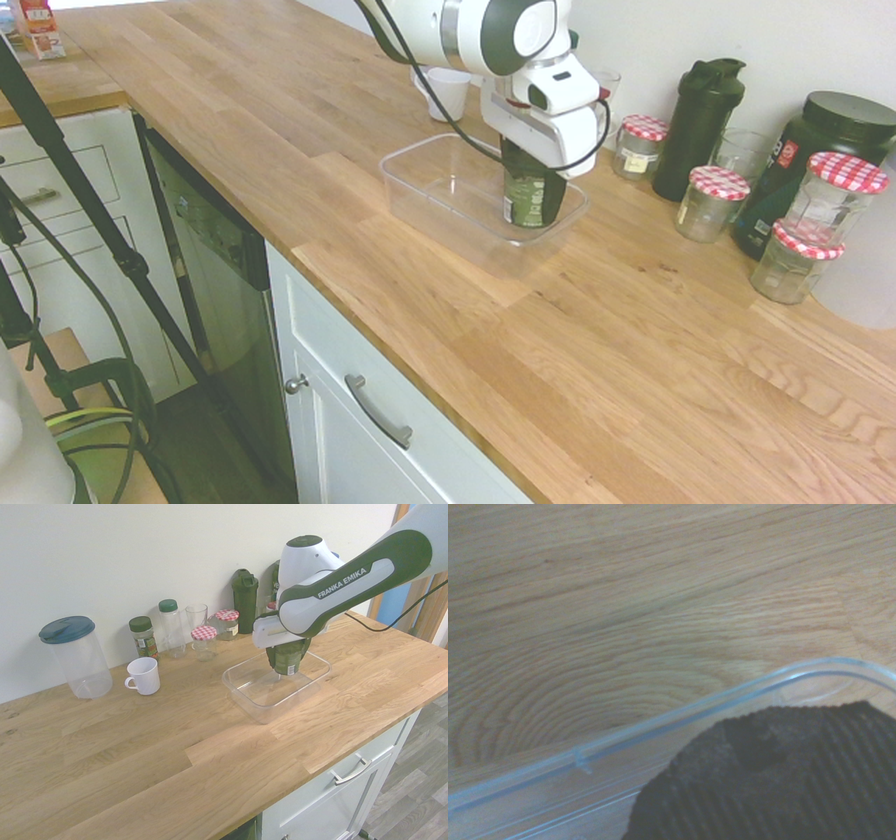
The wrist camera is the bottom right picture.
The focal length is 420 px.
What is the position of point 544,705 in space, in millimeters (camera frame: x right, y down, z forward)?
(-63, 18, 209)

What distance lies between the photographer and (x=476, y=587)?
0.724 ft

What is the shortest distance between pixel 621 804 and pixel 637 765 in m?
0.02

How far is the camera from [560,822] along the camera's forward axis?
19.3 centimetres

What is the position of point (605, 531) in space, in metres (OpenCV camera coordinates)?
(-0.037, -0.074, 0.232)

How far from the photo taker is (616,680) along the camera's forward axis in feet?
0.70

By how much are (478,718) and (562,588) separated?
7.7cm

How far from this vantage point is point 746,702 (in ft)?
0.70

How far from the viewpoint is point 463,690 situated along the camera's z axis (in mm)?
208

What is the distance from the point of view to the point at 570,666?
0.703 ft

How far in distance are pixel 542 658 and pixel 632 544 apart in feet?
0.26

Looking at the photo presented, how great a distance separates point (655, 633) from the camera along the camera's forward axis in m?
0.22

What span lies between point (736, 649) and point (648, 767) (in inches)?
2.96

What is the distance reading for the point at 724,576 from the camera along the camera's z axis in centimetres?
23.1

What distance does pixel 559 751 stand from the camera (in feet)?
0.66

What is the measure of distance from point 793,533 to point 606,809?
0.18 m

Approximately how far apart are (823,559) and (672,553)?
8.3cm

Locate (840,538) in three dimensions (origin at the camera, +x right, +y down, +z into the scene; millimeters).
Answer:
(93, -72, 239)
